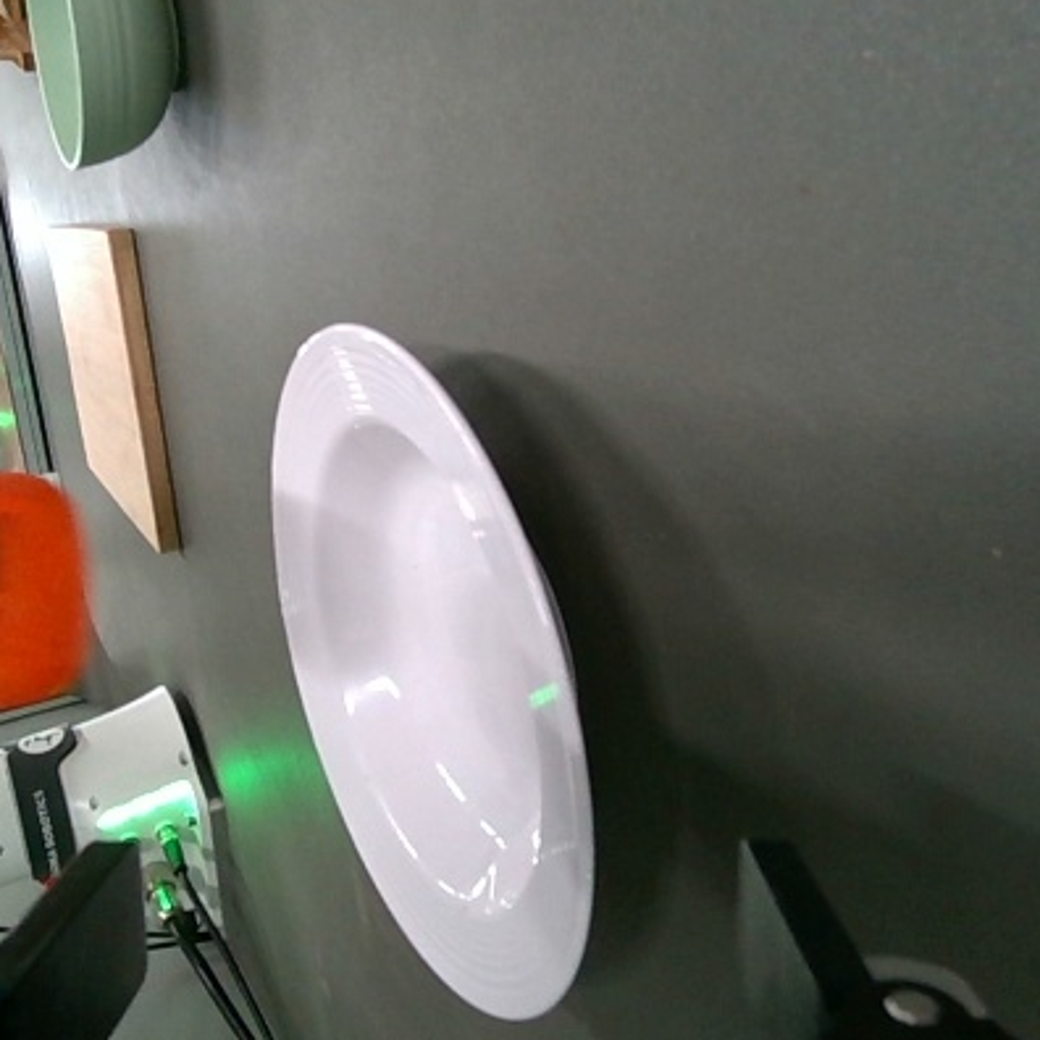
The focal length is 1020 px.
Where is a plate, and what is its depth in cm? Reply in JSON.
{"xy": [418, 610], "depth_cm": 36.6}
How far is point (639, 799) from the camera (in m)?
0.277
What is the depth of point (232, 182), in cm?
48.1
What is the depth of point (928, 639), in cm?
18.3
